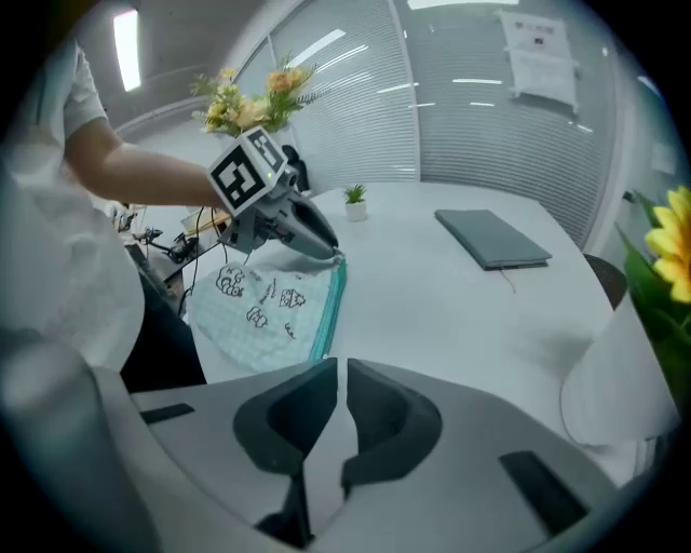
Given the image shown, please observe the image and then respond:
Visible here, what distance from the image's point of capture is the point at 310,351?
138 mm

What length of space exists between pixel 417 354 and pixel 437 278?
113 mm

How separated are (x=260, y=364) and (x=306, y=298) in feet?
0.263

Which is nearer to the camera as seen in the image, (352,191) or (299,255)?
(299,255)

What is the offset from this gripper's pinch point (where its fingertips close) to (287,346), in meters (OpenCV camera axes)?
(-0.044, 0.012, 0.034)

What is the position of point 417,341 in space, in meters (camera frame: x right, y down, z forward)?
(0.070, 0.062, 0.140)

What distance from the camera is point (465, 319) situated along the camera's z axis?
0.145 meters

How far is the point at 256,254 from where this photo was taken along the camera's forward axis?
0.358 m

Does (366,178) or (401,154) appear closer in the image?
(401,154)

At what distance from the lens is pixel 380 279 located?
0.219m

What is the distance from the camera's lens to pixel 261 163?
0.452 ft

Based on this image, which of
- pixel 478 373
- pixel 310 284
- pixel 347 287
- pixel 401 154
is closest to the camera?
pixel 478 373

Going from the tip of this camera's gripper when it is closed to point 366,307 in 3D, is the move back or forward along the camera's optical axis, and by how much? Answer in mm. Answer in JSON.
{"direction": "forward", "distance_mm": 79}

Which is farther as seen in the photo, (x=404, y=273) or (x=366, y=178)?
(x=366, y=178)

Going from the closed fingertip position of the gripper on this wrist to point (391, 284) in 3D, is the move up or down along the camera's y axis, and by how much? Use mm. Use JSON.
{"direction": "up", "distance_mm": 42}

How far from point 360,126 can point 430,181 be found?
587 mm

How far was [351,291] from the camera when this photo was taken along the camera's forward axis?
0.695ft

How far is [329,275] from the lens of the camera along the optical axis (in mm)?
199

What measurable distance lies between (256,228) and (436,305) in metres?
0.237

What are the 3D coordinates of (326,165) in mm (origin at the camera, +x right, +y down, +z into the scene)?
(-137, -904, 1184)

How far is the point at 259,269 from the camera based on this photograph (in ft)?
0.985

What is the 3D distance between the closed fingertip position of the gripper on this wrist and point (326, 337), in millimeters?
45

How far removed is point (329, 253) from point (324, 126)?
132.1 cm

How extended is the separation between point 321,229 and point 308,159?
55.27 inches

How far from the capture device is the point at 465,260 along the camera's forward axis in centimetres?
21.4

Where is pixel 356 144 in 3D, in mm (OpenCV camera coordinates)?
(93, -908, 941)

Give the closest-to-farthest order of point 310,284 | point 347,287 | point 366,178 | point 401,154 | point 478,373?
1. point 478,373
2. point 310,284
3. point 347,287
4. point 401,154
5. point 366,178
